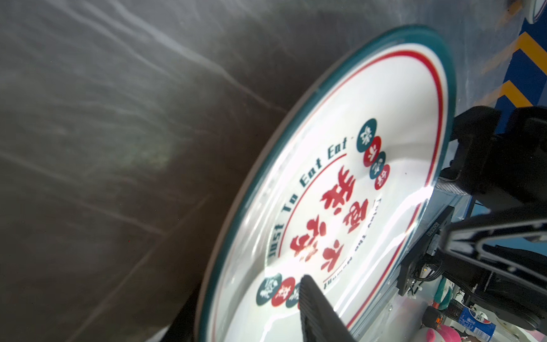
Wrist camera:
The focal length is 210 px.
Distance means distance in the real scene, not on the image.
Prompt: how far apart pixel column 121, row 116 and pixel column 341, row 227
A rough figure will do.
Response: 13 cm.

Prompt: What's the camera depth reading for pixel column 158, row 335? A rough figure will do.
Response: 9 cm.

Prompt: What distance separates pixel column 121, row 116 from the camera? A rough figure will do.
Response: 6 cm.

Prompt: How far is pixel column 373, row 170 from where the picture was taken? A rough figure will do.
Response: 14 cm.

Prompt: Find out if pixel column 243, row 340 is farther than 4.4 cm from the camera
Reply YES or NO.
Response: YES.

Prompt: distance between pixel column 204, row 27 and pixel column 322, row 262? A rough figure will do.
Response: 14 cm.

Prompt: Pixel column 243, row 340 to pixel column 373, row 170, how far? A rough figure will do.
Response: 12 cm.

